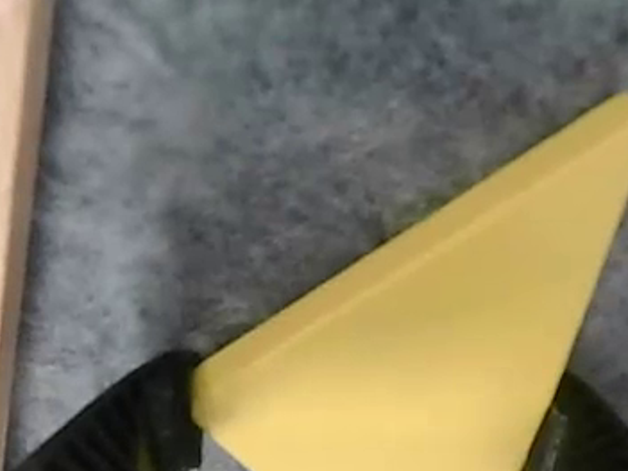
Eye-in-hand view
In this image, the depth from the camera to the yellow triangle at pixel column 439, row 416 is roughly 11 cm.
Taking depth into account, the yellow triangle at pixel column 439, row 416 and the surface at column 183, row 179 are 5 cm apart.
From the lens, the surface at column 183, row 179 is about 10 cm away.
